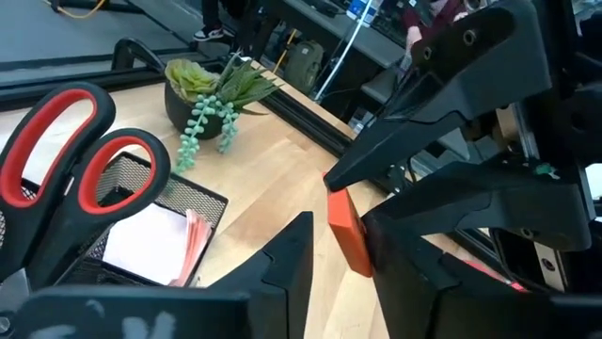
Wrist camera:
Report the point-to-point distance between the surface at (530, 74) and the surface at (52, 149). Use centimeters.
37.1 centimetres.
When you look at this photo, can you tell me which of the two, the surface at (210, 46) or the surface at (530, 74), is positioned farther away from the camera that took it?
The surface at (210, 46).
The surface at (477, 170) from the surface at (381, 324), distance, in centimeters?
26.1 centimetres.
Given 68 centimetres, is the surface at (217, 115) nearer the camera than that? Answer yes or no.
Yes.
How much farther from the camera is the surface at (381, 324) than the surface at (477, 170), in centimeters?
20.0 centimetres.
